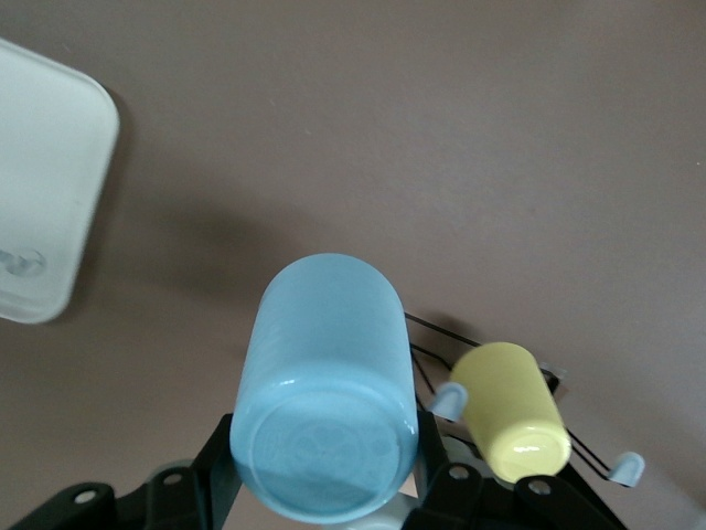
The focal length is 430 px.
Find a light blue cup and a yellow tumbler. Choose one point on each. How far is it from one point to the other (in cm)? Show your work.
Light blue cup: at (324, 435), depth: about 12.6 cm
Yellow tumbler: at (511, 414), depth: about 29.7 cm
Difference in the image plane: about 12.9 cm
Depth difference = 29.7 - 12.6 = 17.1 cm
Total distance = sqrt(difference in the image plane^2 + depth difference^2) = sqrt(12.9^2 + 17.1^2) = 21.4 cm
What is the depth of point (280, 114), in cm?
37.1
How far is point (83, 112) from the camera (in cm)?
35.1
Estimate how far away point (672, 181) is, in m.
0.425
